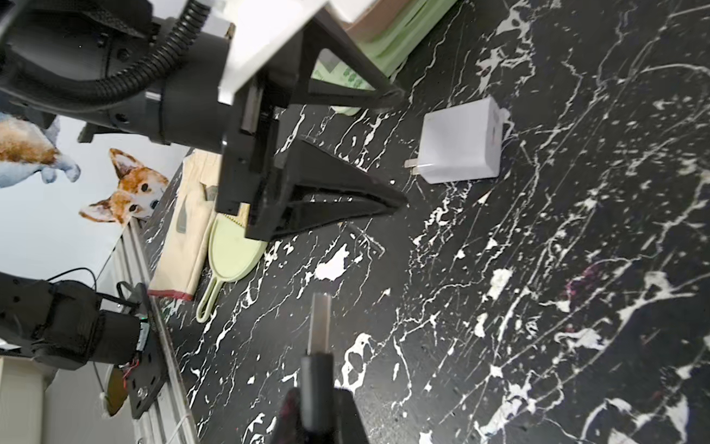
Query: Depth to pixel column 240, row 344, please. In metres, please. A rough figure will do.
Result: 0.38 metres.
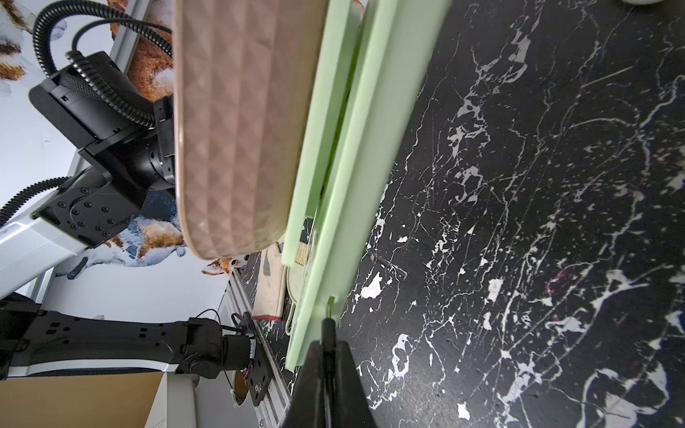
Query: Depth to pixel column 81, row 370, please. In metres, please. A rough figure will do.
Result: 0.33 metres.
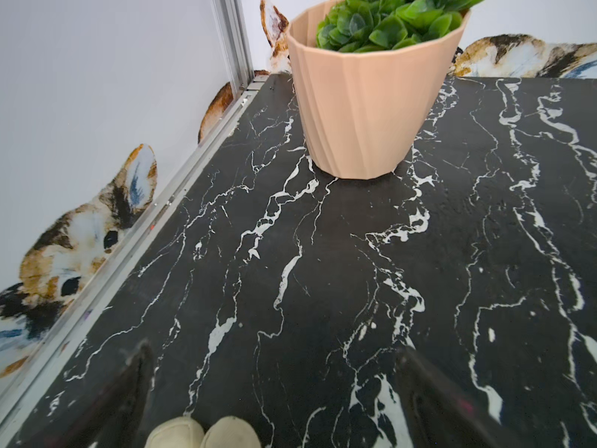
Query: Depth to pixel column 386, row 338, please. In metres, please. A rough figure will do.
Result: 0.18 metres.
